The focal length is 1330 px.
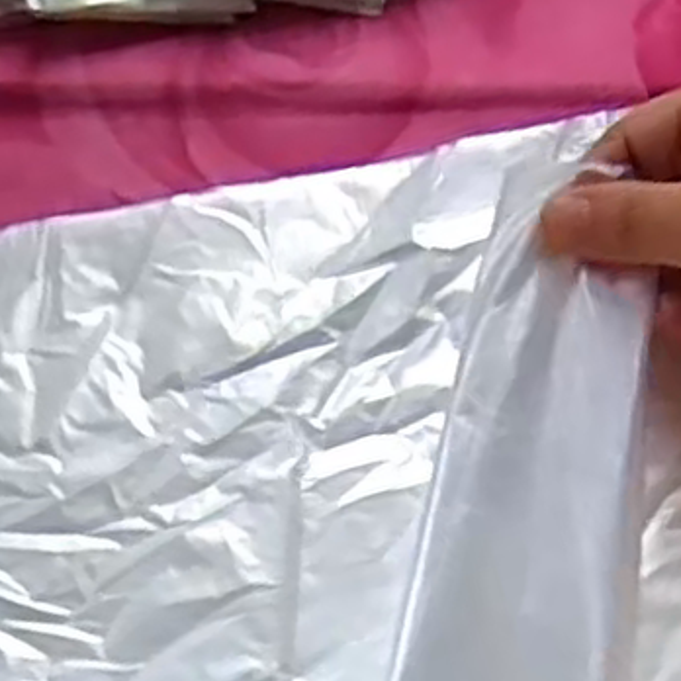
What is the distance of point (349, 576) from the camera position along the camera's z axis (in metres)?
0.326

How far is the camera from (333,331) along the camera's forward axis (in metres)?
0.358

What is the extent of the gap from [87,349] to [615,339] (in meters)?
0.137

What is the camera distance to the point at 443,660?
1.019 ft

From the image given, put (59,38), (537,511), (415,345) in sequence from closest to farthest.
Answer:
1. (537,511)
2. (415,345)
3. (59,38)

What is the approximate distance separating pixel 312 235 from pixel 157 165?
0.055m

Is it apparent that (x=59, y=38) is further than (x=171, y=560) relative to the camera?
Yes

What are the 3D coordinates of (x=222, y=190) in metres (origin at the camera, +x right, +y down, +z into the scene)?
(-0.033, -0.042, 0.380)

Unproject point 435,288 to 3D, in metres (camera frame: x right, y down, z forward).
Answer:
(0.026, -0.014, 0.360)

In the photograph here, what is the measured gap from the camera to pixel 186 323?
1.176 ft

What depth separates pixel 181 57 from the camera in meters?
0.408

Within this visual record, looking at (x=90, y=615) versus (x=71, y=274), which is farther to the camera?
(x=71, y=274)

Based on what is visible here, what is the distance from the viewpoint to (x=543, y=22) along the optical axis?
41.3 cm

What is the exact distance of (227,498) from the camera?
0.337 m

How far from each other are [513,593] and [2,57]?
223 millimetres

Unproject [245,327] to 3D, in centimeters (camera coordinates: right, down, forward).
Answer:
(-2.5, -0.3, 35.9)

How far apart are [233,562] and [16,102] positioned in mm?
159

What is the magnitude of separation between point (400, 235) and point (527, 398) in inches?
2.55

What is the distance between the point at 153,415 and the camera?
347 mm

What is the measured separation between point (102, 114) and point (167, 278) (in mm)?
65

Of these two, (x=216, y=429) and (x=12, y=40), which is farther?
(x=12, y=40)

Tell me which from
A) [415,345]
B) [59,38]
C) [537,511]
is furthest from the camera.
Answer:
[59,38]

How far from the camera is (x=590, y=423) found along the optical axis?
0.323m
